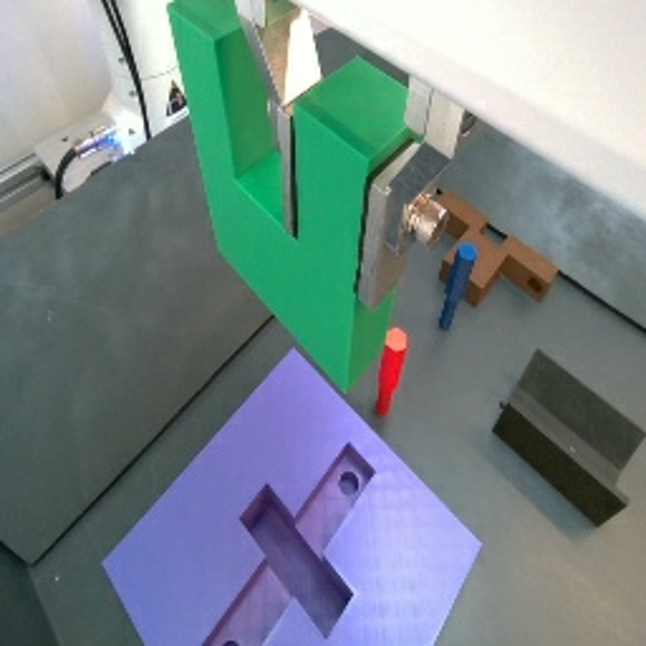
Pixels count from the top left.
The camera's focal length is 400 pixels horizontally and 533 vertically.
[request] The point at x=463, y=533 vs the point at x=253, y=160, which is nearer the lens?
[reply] The point at x=253, y=160.
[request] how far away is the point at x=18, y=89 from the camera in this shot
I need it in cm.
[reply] About 73.8 centimeters.
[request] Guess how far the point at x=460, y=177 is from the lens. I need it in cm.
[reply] About 62.1 centimeters.
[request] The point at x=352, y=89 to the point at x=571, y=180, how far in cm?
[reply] About 54.6 centimeters.
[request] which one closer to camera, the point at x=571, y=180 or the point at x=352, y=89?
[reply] The point at x=352, y=89.
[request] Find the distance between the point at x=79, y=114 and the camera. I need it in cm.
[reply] About 83.1 centimeters.
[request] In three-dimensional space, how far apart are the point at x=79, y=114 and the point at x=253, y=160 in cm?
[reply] About 84.7 centimeters.
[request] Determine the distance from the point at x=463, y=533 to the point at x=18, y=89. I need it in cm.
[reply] About 92.2 centimeters.
